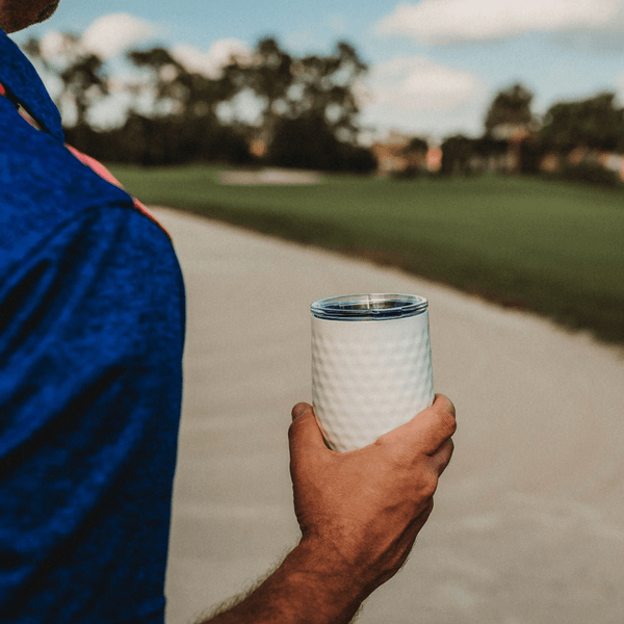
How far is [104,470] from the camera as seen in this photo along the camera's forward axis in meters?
0.70

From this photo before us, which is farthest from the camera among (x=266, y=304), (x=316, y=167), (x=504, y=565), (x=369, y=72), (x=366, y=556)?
(x=369, y=72)

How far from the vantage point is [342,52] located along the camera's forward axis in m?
58.8

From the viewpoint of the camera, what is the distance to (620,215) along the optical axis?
73.9 ft

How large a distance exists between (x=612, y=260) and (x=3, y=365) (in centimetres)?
1326

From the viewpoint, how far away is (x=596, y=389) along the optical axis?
18.6ft

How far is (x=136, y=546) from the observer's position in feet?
2.51

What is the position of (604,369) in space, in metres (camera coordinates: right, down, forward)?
(2.58, 0.51, 6.19)

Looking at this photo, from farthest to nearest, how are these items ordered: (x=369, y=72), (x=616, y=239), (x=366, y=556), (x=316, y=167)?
1. (x=369, y=72)
2. (x=316, y=167)
3. (x=616, y=239)
4. (x=366, y=556)

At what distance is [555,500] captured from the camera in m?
3.78

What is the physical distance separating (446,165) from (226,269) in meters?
39.9

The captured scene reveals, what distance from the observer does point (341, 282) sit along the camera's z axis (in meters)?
9.89

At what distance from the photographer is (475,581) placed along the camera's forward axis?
3.11 m

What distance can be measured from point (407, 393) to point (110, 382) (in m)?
0.51

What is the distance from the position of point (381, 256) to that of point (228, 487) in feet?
28.0

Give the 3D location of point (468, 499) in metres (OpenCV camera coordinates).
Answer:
(0.85, 1.02, 3.81)

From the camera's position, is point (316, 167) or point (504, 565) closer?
point (504, 565)

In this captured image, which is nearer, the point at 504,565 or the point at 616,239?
the point at 504,565

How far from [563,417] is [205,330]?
3694mm

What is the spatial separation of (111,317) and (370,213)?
2024 centimetres

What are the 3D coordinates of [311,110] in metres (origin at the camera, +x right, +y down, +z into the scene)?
(-0.04, -17.25, 60.19)

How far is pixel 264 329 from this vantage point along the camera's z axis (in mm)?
7410

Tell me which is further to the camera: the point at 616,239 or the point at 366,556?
the point at 616,239
